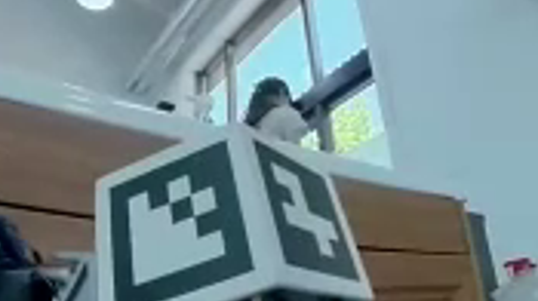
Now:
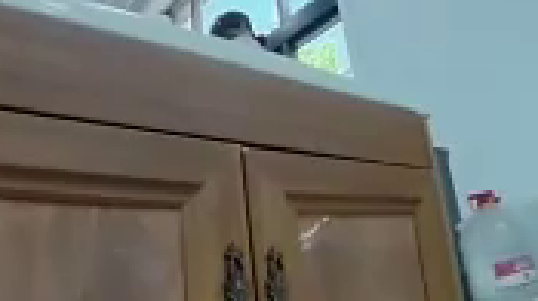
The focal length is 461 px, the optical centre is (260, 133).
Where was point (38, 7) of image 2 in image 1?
[108, 117]
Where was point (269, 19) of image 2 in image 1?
[302, 81]
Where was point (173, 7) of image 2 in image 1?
[209, 67]
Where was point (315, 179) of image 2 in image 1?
hidden
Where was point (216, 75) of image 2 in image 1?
hidden
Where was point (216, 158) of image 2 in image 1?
hidden
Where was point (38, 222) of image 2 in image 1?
out of view
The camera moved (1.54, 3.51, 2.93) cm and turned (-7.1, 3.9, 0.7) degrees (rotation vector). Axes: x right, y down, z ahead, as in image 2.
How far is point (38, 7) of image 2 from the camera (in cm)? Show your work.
In image 1: (108, 117)
Lens distortion: too large to triangulate
Depth: about 29.3 cm
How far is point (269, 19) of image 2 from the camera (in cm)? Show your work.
In image 1: (302, 81)
Lens distortion: small
With the camera's turn undone = (302, 81) rotated by (7.1, -3.9, -0.7) degrees = (270, 22)
Shift in y = 22 - 19 = 3 px, too small to triangulate
Depth: about 485.1 cm
